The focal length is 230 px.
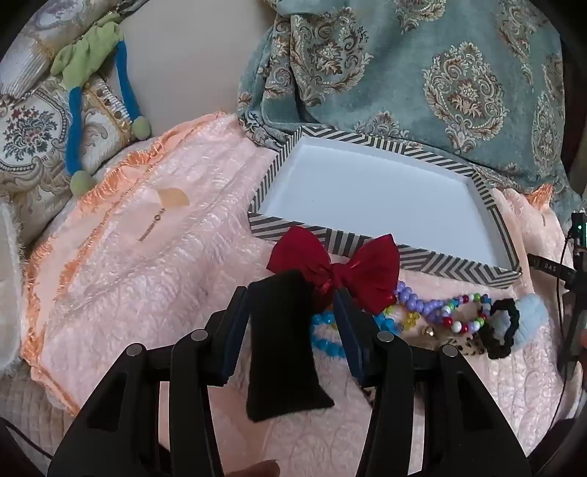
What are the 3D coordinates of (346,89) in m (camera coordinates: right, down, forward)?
(0.107, -0.291, 0.357)

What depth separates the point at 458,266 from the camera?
0.599ft

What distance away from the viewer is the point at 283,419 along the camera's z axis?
123mm

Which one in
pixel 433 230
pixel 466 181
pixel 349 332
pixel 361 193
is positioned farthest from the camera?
pixel 466 181

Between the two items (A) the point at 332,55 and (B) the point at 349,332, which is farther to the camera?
(A) the point at 332,55

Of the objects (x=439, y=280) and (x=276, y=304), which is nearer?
(x=276, y=304)

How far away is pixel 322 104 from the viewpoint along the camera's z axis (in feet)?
1.269

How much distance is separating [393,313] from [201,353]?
166 millimetres

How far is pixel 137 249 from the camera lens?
0.760ft

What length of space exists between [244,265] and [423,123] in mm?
412

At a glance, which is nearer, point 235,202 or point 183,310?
point 183,310

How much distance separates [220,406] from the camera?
12.8 cm

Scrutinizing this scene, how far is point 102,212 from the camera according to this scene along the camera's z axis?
0.279m

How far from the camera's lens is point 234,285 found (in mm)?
199

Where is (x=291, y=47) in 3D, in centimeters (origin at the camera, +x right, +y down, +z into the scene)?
(0.2, -35.1, 30.2)

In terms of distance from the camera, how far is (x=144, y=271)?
0.584 ft

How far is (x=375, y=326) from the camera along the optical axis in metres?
0.084

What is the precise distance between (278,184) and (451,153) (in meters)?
0.362

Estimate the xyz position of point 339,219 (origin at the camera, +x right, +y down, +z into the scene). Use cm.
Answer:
(5.6, -2.4, 25.7)

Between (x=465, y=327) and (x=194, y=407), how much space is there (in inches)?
7.97

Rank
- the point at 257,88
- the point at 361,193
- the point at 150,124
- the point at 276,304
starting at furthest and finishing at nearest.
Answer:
the point at 150,124 → the point at 257,88 → the point at 361,193 → the point at 276,304

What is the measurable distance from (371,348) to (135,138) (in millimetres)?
773

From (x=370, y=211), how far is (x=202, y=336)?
9.58 inches
